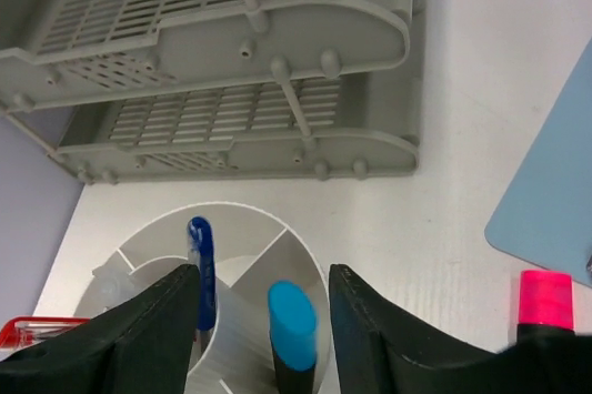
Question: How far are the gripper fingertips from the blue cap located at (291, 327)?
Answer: 24 mm

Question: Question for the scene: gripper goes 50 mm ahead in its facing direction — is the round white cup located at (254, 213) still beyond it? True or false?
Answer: true

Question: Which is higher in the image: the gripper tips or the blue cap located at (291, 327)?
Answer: the gripper tips

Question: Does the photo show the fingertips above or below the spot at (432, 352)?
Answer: above

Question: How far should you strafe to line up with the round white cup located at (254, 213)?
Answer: left 7 mm

